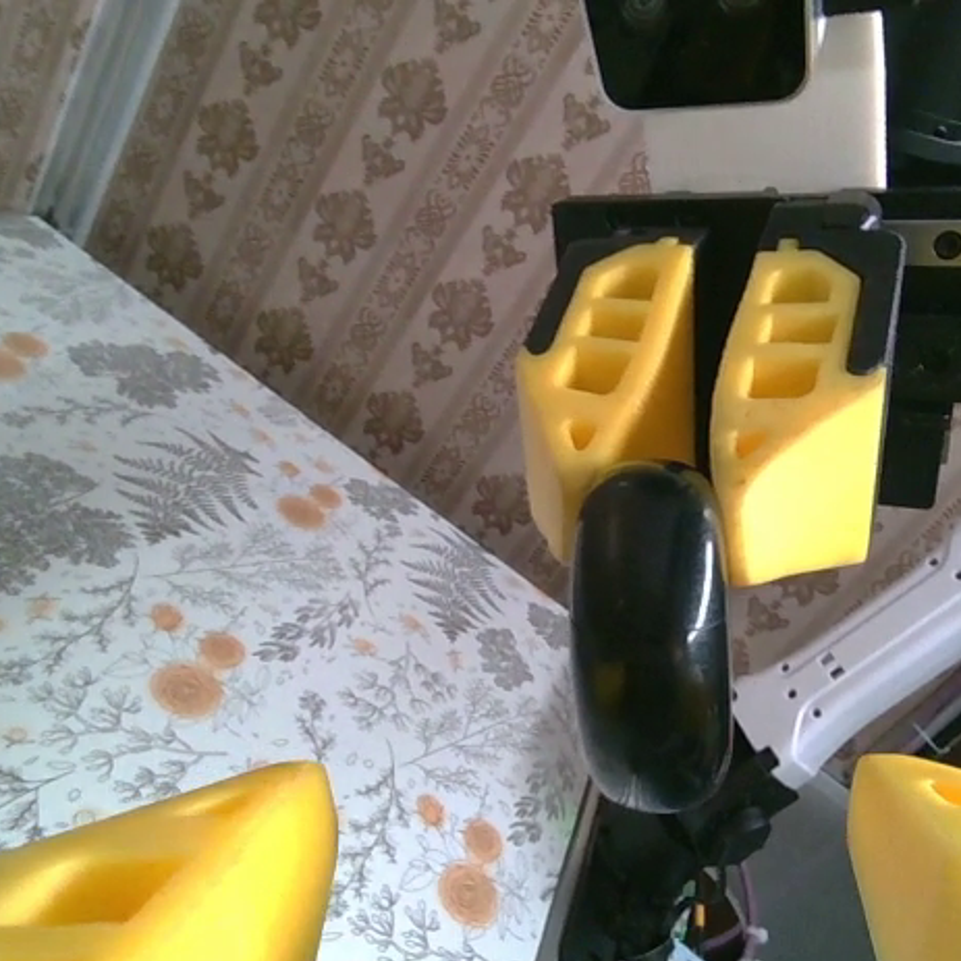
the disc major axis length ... 46 mm
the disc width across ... 20 mm
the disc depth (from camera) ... 99 mm
